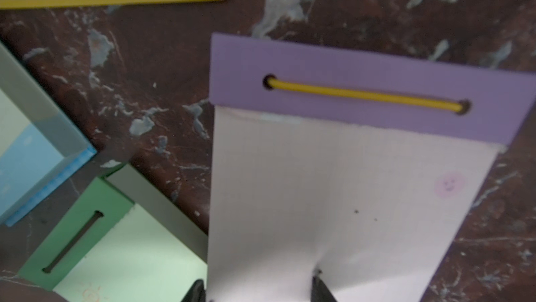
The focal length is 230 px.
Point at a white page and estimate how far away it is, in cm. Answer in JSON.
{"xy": [330, 196], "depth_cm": 8.6}
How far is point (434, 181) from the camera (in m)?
0.083
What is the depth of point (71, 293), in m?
0.132
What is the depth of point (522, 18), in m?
0.070
